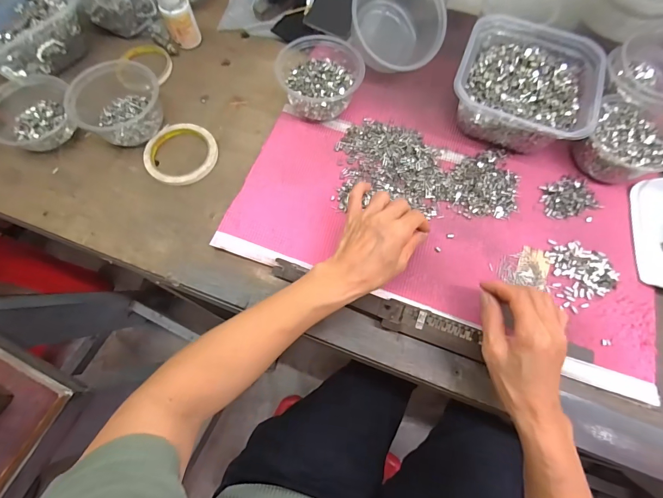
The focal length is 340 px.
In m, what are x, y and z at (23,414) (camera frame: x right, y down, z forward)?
(-0.359, 0.193, 0.395)

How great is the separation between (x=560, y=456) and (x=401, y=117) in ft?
1.431

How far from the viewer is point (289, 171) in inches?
17.98

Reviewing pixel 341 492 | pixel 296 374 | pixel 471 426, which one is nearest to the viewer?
pixel 341 492

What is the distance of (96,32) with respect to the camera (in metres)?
0.535

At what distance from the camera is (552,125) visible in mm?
418

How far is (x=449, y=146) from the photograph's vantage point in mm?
478

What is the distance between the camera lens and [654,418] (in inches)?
14.28

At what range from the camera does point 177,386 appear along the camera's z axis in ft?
1.011

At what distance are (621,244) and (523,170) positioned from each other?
0.487 feet

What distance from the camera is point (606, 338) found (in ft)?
1.260

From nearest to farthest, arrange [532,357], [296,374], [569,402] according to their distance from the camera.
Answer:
1. [532,357]
2. [569,402]
3. [296,374]

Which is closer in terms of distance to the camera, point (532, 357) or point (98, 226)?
point (532, 357)

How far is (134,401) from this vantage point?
29.7 centimetres

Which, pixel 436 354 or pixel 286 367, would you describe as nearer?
pixel 436 354

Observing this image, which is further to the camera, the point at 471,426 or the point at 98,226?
the point at 471,426

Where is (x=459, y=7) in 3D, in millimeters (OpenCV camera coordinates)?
(202, -381, 535)

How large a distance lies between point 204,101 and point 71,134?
18.7 cm

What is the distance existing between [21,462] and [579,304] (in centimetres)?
66.6

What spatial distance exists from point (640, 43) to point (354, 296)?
1.824 feet

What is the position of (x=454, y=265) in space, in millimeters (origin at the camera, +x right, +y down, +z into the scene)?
(151, 20, 415)

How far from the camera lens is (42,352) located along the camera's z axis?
3.047ft

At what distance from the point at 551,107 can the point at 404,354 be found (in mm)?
374
